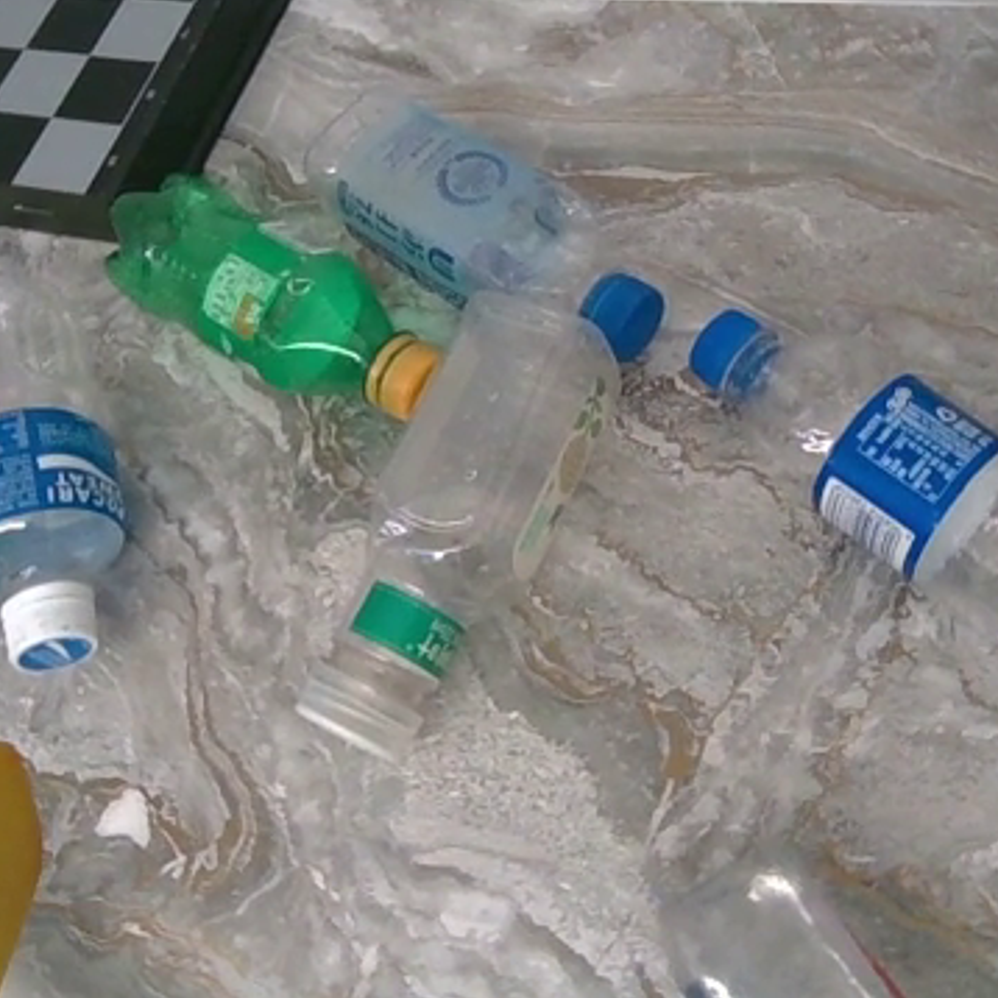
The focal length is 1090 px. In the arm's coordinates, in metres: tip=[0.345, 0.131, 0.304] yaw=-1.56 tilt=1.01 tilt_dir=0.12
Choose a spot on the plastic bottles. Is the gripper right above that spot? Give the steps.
Plastic bottles: at (263, 291)
Where the gripper would land: (723, 960)
Error right in the image: about -0.153 m
Error up in the image: about 0.230 m
Image right, in the arm's axes = (cos(yaw), sin(yaw)) = (cos(-1.56), sin(-1.56)) = (0.011, -1.000)
Image up, in the arm's axes = (-sin(yaw), cos(yaw)) = (1.000, 0.011)
Move = error right * image right + error up * image up = -0.153 * (0.011, -1.000) + 0.230 * (1.000, 0.011) = (0.228, 0.156) m
Goal = tip + move = (0.345, 0.131) + (0.228, 0.156) = (0.573, 0.287) m
Distance to move = sqrt(0.228^2 + 0.156^2) = 0.276 m
Lined up (within 0.02 m)? 0.276 >= 0.02, so no
